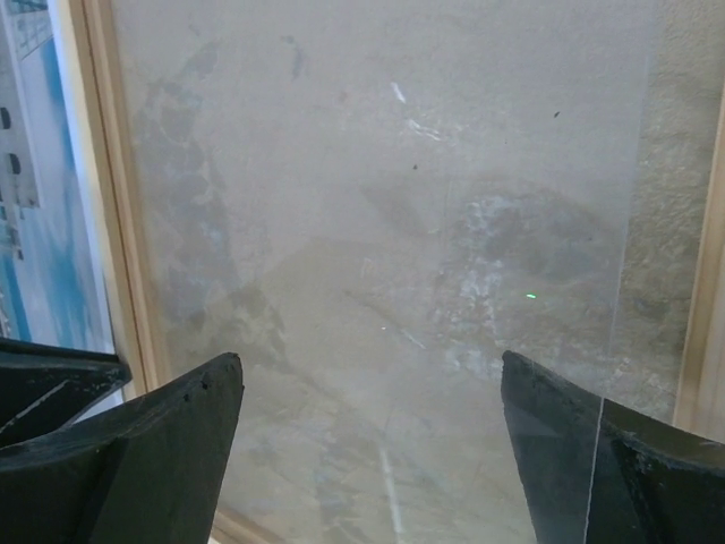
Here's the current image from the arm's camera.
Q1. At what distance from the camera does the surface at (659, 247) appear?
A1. Its depth is about 14.6 cm.

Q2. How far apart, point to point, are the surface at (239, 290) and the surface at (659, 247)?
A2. Best guess: 20.2 cm.

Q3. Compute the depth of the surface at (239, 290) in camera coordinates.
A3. About 27.1 cm.

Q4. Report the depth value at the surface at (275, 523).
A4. 30.3 cm from the camera.

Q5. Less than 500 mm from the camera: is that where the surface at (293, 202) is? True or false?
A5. True.

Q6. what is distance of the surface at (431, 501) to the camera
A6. Its depth is about 22.3 cm.

